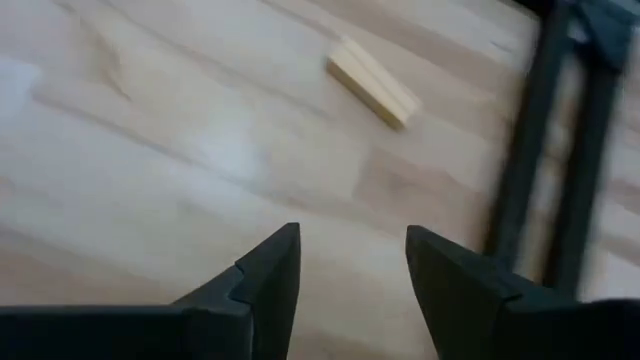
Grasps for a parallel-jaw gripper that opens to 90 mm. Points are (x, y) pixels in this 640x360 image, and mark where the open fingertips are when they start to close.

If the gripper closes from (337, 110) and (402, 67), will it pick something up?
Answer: Yes

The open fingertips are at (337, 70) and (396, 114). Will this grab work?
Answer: No

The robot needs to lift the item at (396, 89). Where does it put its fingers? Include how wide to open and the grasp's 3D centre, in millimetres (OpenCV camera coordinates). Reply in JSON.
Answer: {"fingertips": [[352, 109], [389, 68]], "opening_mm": 47, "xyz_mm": [34, -69, 243]}

